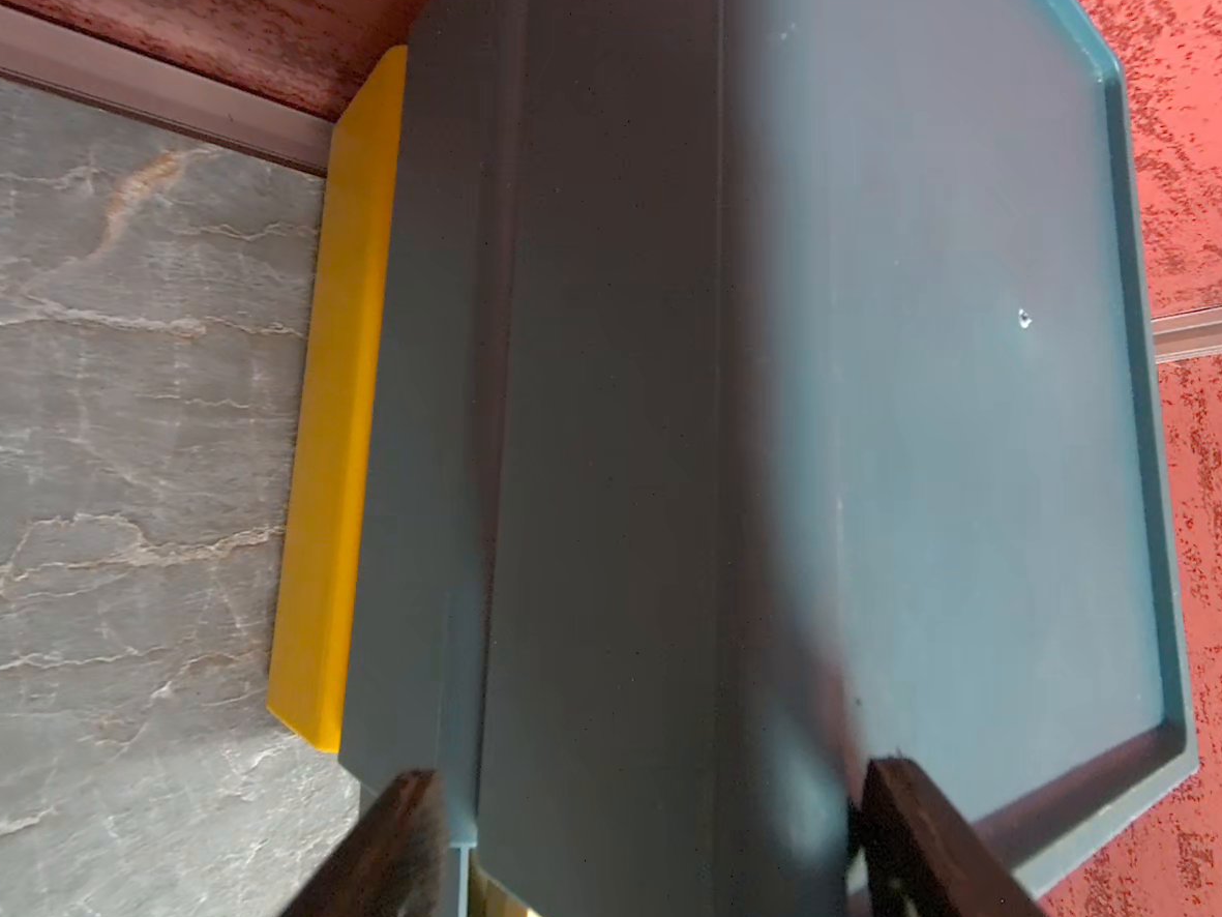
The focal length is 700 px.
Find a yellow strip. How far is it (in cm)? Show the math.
Location: (348, 301)
Endpoints: (302, 736), (368, 78)
Size in the image = √((368 − 302)² + (736 − 78)²) = 661 px
Physical size ≈ 19.7 cm
Depth = focal length × physical size / size in the image = 700 × 19.7 / 661 = 20.9 cm
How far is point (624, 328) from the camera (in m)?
0.113
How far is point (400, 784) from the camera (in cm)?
8.9
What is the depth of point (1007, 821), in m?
0.123
